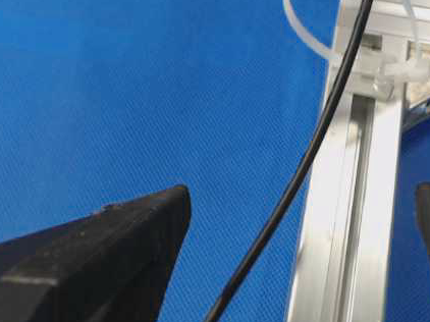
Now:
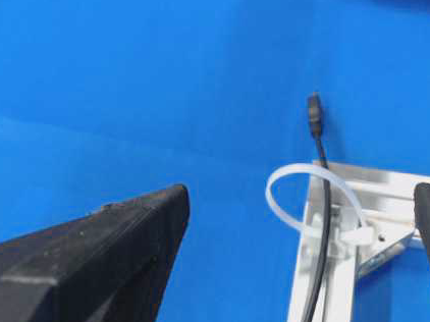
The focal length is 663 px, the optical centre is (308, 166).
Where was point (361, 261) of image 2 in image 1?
[409, 105]
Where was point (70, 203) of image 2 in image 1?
[20, 28]
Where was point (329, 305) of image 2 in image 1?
[367, 160]
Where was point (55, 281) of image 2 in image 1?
on the gripper
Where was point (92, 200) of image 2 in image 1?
[49, 25]
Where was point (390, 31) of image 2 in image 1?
out of view
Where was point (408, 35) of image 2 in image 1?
out of view
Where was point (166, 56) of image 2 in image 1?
out of view
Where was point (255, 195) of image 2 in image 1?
[265, 24]
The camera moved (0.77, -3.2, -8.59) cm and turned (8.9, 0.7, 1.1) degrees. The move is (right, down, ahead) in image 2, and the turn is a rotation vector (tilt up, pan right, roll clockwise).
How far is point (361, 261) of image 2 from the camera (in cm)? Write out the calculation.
In image 1: (409, 105)
Lens distortion: small
Corrected for the turn = (409, 105) rotated by (-8.9, -0.7, -1.1) degrees = (400, 206)
Parallax in y = 206 - 261 = -55 px
Pixels from centre = 206 - 166 = 40 px
Depth = (focal length * move down - pixels from centre * move ahead) / parallax = (663 * (-3.2) - 40 * (-8.59)) / (-55) = (-2121.6 - (-343.6)) / (-55) = -1778 / (-55) = 32.3 cm
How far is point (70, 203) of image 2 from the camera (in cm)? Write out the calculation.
In image 1: (20, 28)
Lens distortion: small
Corrected for the turn = (20, 28) rotated by (-8.9, -0.7, -1.1) degrees = (14, 138)
Parallax in y = 138 - 203 = -65 px
Pixels from centre = 138 - 166 = -28 px
Depth = (focal length * move down - pixels from centre * move ahead) / parallax = (663 * (-3.2) - (-28) * (-8.59)) / (-65) = (-2121.6 - 240.52) / (-65) = -2362.12 / (-65) = 36.3 cm
